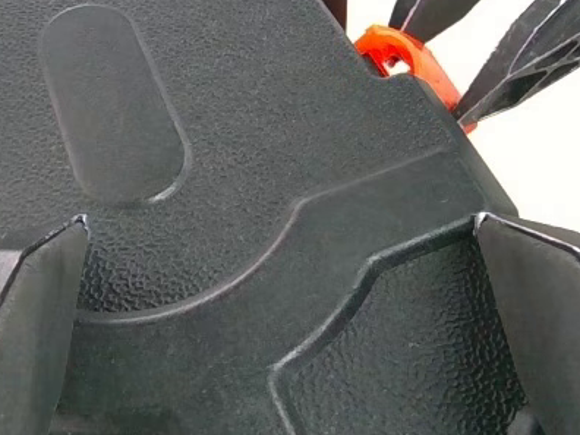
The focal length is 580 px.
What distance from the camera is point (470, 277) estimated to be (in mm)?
107

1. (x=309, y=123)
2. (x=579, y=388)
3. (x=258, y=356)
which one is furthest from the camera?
(x=309, y=123)

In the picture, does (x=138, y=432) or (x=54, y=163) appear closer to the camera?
(x=138, y=432)

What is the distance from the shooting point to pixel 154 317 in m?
0.100

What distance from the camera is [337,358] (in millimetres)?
100

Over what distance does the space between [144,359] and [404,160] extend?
0.209 ft

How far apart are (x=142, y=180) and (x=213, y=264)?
0.025 meters

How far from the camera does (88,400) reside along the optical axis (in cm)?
9.1

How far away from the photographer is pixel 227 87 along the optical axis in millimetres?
128

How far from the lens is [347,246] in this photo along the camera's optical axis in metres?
0.108

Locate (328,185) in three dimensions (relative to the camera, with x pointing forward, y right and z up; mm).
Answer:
(115, 7, 6)

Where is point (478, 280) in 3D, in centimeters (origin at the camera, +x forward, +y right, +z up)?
(10.7, 3.3, -1.1)

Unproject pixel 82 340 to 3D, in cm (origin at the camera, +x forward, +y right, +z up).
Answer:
(9.3, -3.4, -2.0)

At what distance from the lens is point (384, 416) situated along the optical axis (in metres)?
0.096

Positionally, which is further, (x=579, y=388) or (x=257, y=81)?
(x=257, y=81)

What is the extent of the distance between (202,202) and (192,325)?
26 mm

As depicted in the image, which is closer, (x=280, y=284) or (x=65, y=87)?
(x=280, y=284)

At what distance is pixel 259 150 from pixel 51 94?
0.164 ft

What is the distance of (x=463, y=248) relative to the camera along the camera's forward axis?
0.110 meters

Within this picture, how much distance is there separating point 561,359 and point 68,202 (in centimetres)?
9.0

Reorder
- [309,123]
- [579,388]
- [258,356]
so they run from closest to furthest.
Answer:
[579,388]
[258,356]
[309,123]

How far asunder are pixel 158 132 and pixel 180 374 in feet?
0.173

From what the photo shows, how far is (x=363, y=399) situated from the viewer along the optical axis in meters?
0.097
